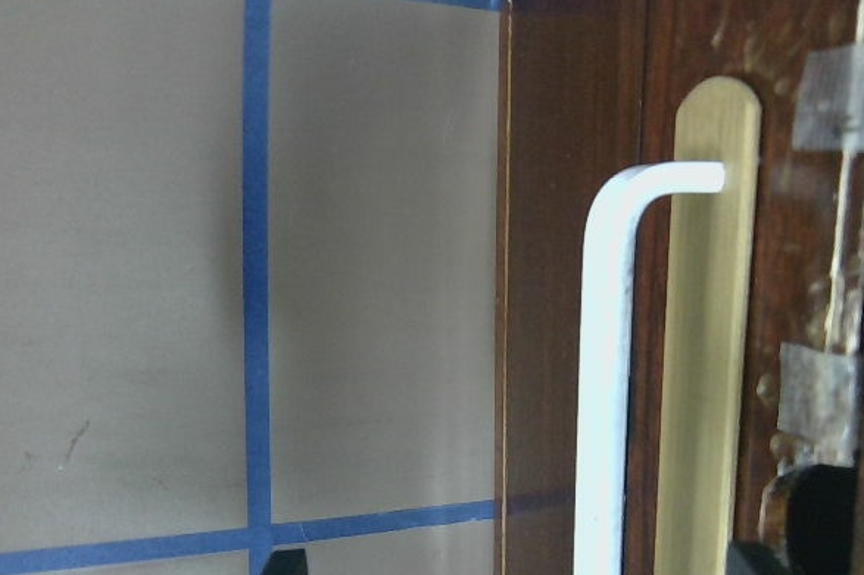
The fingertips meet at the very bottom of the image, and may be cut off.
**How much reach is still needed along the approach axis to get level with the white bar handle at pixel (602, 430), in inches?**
~0.5 inches

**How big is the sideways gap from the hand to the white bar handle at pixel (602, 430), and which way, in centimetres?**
right 2.3 centimetres

